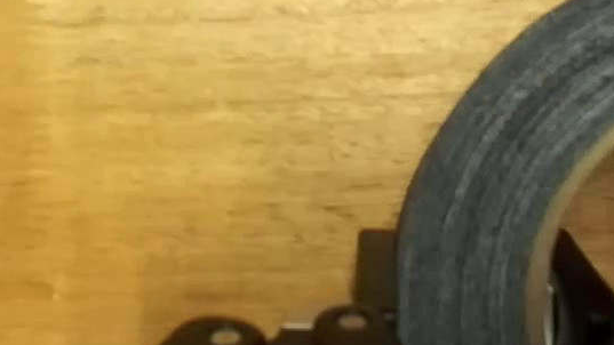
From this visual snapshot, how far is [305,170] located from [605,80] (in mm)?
81

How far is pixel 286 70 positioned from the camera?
0.656ft

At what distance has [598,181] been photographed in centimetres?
19.2

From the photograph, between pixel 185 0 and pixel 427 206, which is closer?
pixel 427 206

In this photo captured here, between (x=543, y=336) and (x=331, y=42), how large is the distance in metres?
0.090

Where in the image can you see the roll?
(492, 145)

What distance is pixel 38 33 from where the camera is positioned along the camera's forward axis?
0.206m

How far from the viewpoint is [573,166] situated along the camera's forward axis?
0.445 feet

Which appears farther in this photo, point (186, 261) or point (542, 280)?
point (186, 261)

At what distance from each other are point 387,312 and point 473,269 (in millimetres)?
16

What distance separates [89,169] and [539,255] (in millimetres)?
113

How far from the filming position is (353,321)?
0.127 meters

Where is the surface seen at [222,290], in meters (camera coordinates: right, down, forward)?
(-0.020, 0.028, 0.200)

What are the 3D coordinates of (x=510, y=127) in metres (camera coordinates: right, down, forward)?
(0.033, -0.007, 0.137)

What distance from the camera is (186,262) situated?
0.658ft

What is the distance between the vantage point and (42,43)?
206mm

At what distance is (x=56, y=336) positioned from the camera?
0.203 meters
